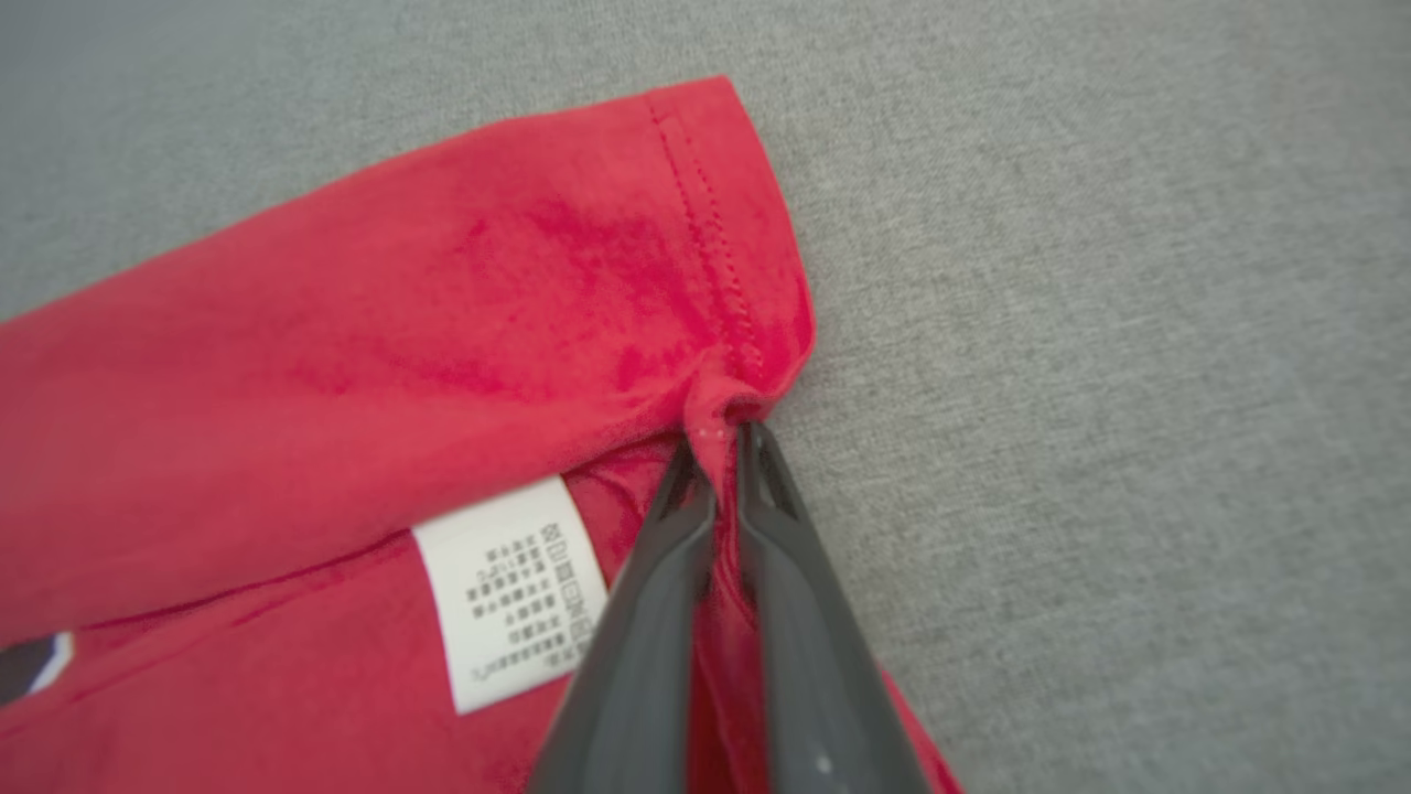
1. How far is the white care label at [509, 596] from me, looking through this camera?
8.6 cm
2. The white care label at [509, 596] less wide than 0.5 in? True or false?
False
